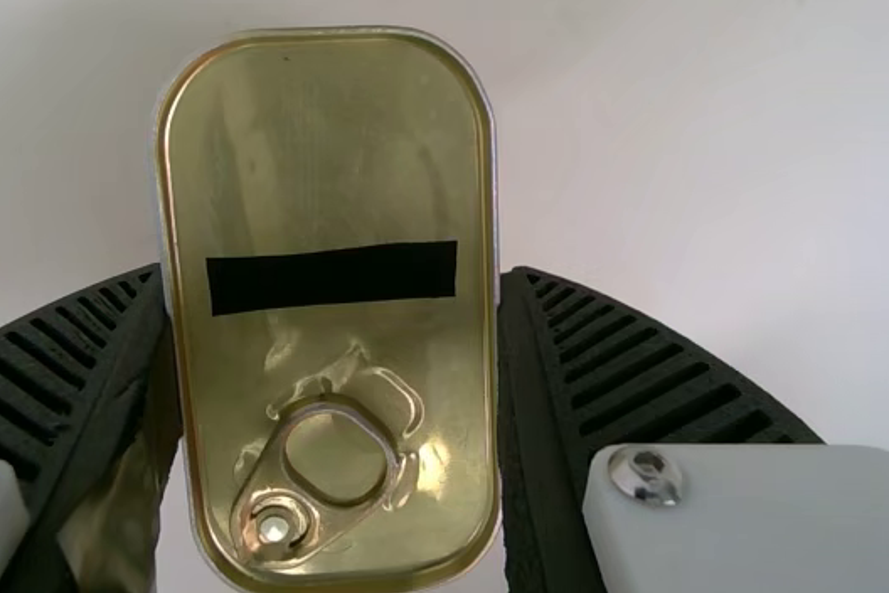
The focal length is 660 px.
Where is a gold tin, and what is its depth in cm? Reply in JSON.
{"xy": [335, 169], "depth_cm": 11.3}
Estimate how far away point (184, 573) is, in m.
0.211
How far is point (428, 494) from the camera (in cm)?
11.9
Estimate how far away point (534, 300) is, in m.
0.113
